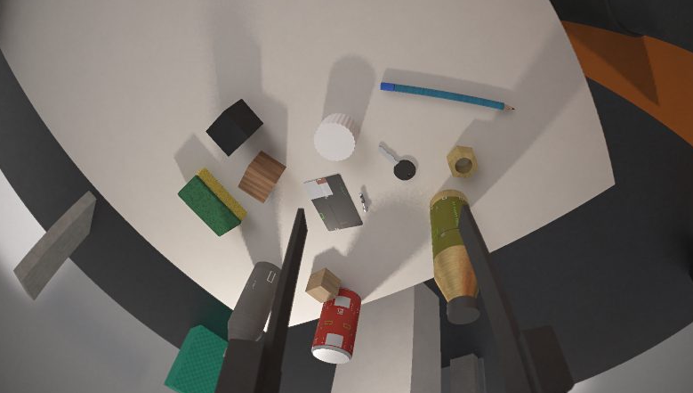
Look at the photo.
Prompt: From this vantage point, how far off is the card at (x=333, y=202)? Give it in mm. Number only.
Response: 396

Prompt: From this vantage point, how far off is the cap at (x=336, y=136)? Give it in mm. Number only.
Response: 306

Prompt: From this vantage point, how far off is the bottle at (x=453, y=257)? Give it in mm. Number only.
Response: 266

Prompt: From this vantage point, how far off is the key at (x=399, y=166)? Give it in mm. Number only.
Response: 343

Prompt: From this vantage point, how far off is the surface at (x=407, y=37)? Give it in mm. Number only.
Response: 260

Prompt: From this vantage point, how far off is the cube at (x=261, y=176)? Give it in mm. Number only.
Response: 342

